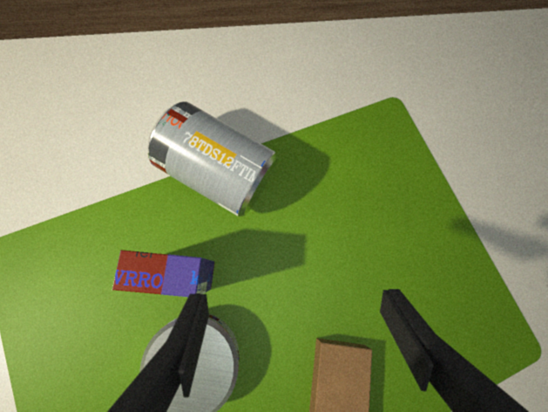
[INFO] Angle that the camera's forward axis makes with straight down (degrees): 14
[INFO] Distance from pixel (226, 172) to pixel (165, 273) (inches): 3.8
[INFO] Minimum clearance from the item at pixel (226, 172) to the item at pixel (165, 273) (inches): 1.9
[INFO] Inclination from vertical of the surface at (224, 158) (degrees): 83
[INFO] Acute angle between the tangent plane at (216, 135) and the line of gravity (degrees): 73
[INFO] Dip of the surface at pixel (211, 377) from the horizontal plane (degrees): 0
